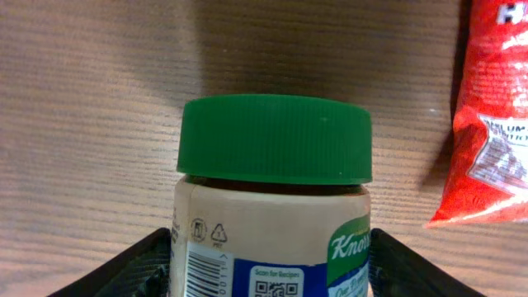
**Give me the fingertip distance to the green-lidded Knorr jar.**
36 millimeters

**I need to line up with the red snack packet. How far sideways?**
Right by 89 millimeters

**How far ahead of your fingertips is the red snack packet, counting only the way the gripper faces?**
26 millimeters

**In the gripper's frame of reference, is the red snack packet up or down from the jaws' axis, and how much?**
Up by 39 millimeters

